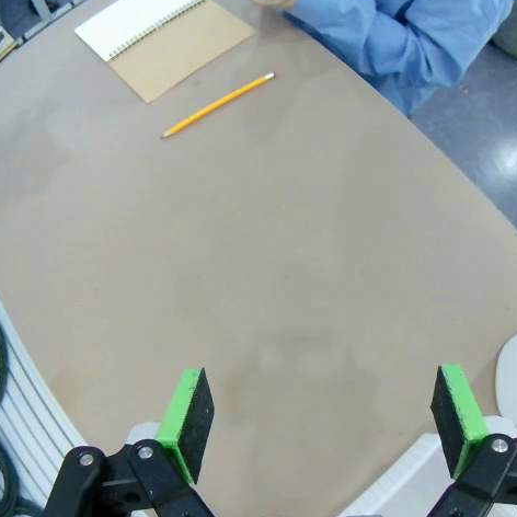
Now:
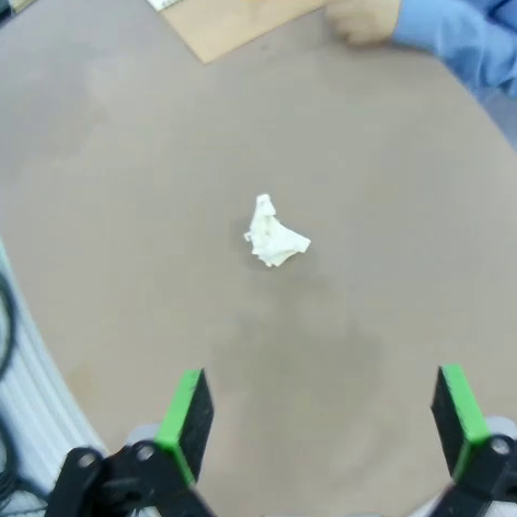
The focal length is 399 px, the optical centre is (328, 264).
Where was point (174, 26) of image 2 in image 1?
[121, 75]
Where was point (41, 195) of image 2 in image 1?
[20, 229]
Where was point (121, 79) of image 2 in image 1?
[80, 124]
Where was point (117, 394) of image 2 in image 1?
[95, 392]
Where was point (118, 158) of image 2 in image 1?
[83, 190]
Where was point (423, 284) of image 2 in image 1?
[352, 264]
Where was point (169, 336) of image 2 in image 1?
[134, 335]
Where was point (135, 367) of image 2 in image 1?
[108, 366]
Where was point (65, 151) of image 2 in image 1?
[38, 190]
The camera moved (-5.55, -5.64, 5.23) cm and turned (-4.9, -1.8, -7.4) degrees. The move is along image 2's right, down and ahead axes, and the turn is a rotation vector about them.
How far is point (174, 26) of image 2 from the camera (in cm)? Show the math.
Same point in image 1: (121, 75)
Lens distortion: too large to triangulate
Estimated depth ≈ 43.1 cm
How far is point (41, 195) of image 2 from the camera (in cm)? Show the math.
Same point in image 1: (20, 229)
Lens distortion: too large to triangulate
Estimated depth ≈ 38.2 cm
